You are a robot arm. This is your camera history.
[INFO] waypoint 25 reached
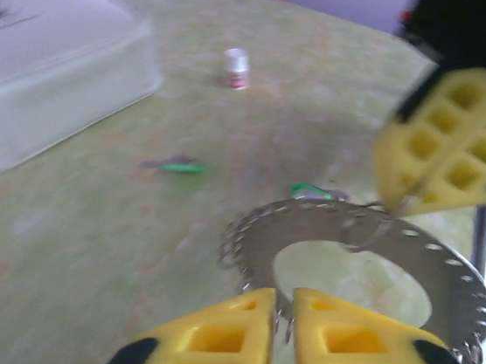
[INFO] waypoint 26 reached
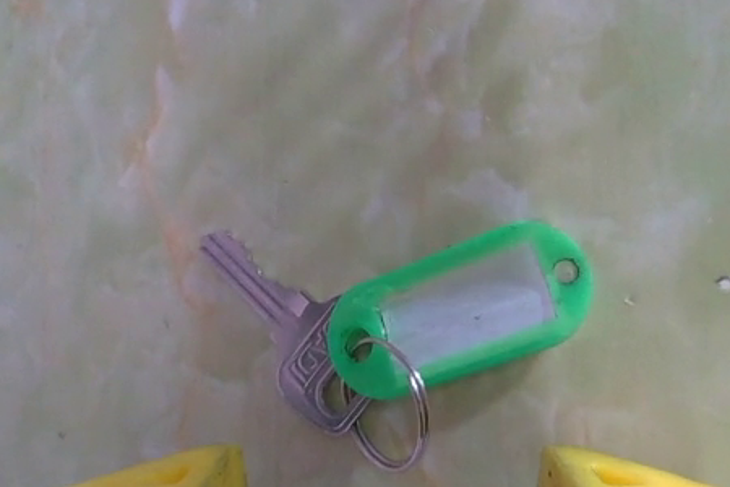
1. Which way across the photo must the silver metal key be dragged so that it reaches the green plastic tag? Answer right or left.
right
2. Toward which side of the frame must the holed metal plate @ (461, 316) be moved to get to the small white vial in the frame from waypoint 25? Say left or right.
left
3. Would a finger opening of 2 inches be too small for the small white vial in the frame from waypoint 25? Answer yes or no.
No.
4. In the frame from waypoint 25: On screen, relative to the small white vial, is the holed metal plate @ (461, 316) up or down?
down
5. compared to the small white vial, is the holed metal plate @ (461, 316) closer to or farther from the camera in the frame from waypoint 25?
closer
